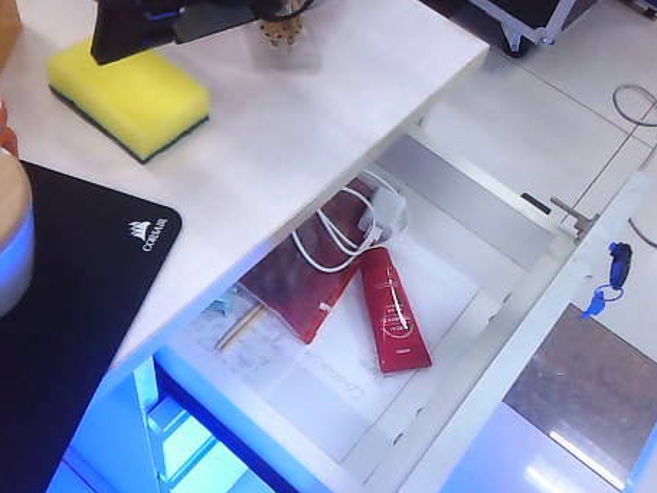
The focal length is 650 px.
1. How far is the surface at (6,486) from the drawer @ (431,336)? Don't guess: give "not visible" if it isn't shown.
37.3 centimetres
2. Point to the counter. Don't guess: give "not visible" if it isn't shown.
(287,136)
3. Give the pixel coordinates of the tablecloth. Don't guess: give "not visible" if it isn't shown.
not visible
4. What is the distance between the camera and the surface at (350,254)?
60.3 centimetres
